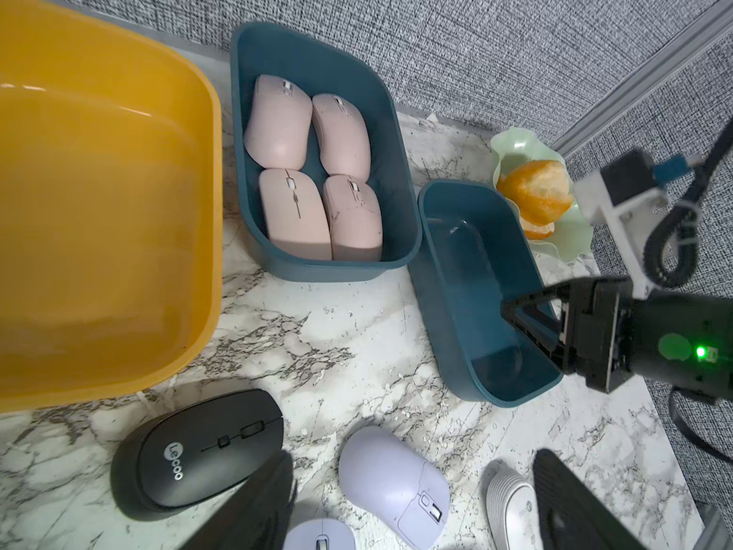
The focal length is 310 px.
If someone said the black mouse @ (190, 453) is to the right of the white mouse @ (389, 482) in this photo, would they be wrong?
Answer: yes
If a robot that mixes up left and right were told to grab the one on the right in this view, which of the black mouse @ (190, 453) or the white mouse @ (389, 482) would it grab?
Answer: the black mouse
